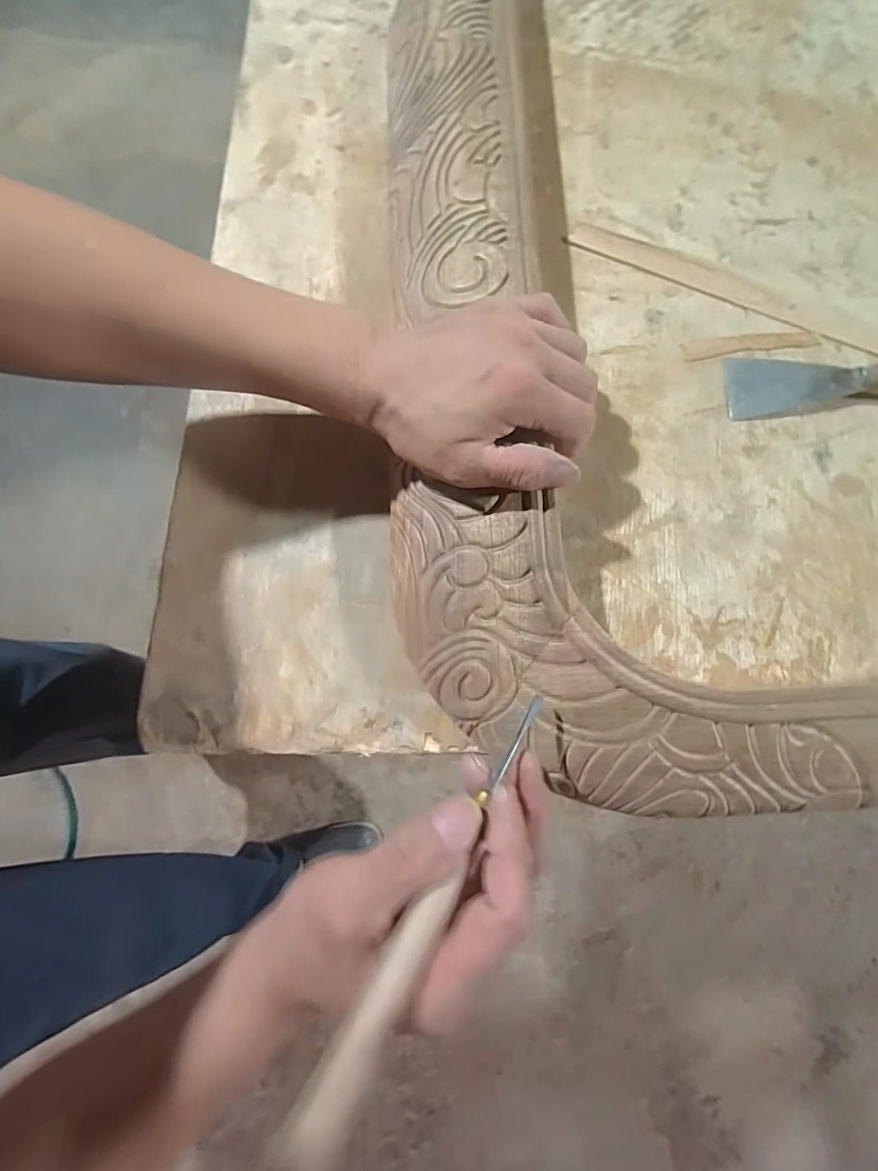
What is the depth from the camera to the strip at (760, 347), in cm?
35.0
